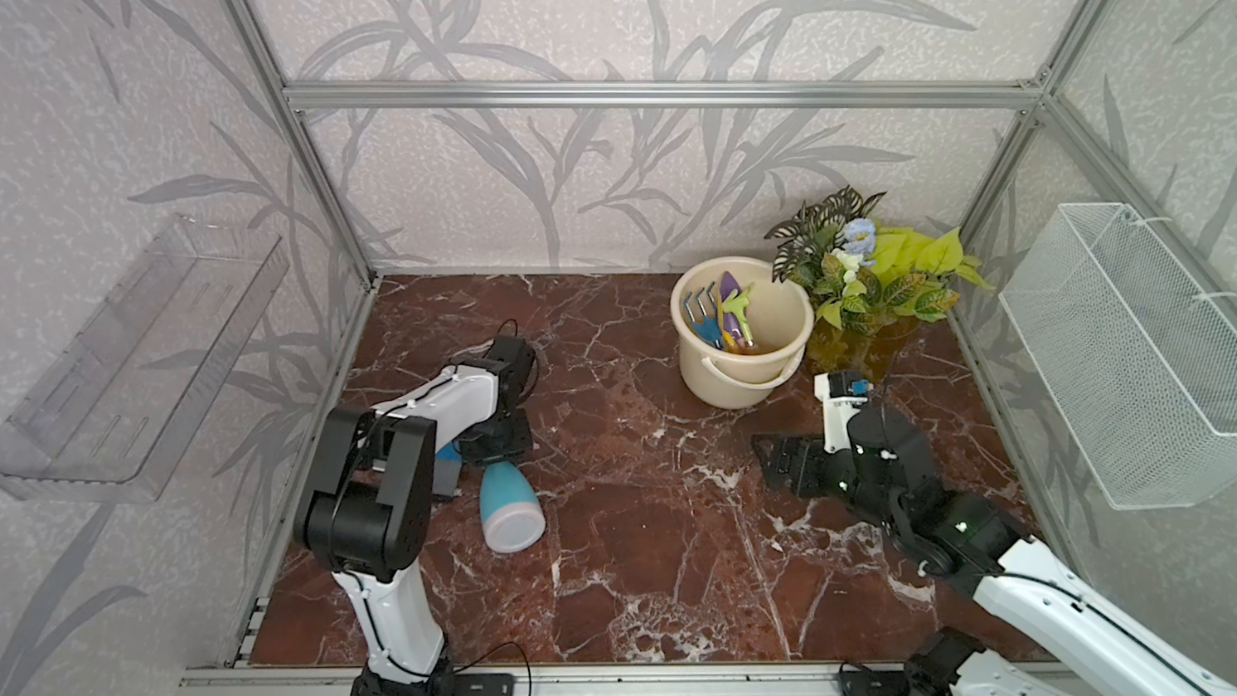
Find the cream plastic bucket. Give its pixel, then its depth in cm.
(743, 325), 101.2 cm
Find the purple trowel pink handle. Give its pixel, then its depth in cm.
(729, 285), 101.4 cm
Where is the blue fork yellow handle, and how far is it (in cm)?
(706, 327), 100.7 cm
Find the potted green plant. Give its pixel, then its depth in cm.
(864, 279), 91.6 cm
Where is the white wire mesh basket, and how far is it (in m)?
(1168, 411), 0.621 m
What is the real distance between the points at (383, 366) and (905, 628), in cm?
91.6
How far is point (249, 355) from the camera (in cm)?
92.3
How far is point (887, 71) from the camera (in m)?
0.962
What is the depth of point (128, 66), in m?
0.698
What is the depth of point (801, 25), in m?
0.909
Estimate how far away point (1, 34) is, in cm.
55.6
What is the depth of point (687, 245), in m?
1.236
